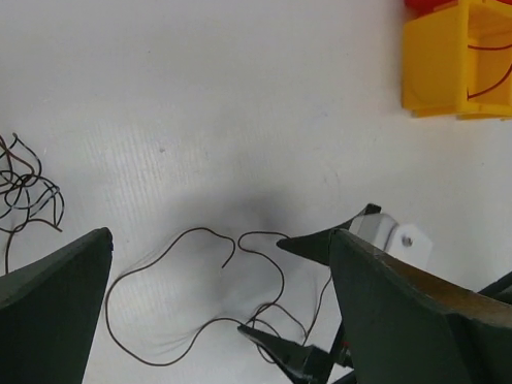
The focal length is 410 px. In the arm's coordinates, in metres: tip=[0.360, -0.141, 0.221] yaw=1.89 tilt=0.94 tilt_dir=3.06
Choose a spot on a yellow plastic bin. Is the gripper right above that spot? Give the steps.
Yellow plastic bin: pixel (442, 70)
Where the gripper would land: (104, 201)
Offset right in the picture ≈ 0.339 m
Offset up in the picture ≈ 0.131 m
Picture right, in the arm's axes = (cos(yaw), sin(yaw)) = (cos(1.89), sin(1.89)) = (-0.314, 0.949)
Picture up, in the arm's axes = (-sin(yaw), cos(yaw)) = (-0.949, -0.314)
Move = offset right * picture right + offset up * picture up = 0.339 * (-0.314, 0.949) + 0.131 * (-0.949, -0.314) = (-0.231, 0.281) m
New position = tip + move = (0.360, -0.141) + (-0.231, 0.281) = (0.129, 0.140) m
Distance to move = sqrt((-0.231)^2 + 0.281^2) = 0.364 m
Lined up (within 0.02 m)? 0.364 >= 0.02, so no
